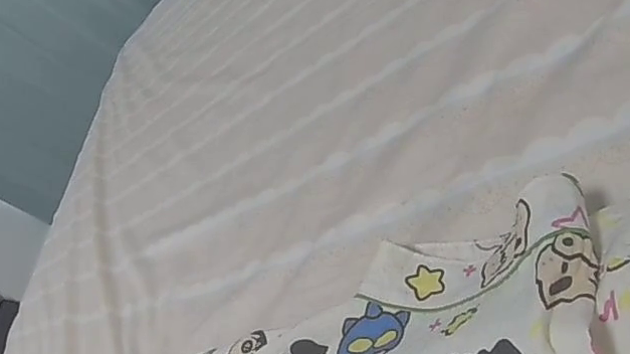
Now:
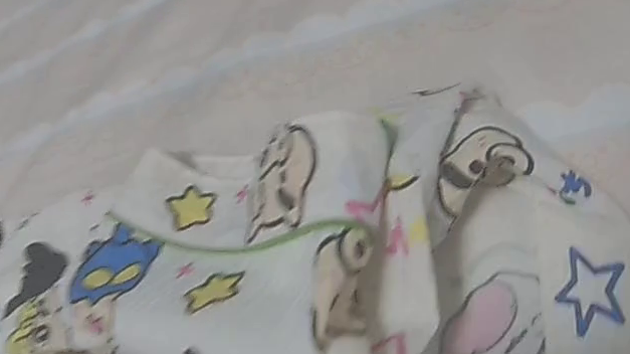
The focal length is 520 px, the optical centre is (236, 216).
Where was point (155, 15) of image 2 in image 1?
[394, 146]
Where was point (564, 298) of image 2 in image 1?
out of view
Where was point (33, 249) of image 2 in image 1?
[298, 345]
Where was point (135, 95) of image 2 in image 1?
[387, 215]
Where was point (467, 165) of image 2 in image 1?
out of view
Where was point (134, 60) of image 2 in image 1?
[381, 186]
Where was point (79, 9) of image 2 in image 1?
[320, 143]
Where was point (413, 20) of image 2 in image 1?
[623, 136]
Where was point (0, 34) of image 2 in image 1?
[243, 166]
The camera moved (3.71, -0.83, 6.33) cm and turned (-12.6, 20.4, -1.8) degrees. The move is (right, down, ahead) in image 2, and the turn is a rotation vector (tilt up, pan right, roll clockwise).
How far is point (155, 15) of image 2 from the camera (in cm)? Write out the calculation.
In image 1: (394, 146)
Lens distortion: too large to triangulate
Depth: about 31.8 cm
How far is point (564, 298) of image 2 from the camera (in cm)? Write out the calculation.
In image 1: out of view, so can't triangulate
Depth: about 15.2 cm
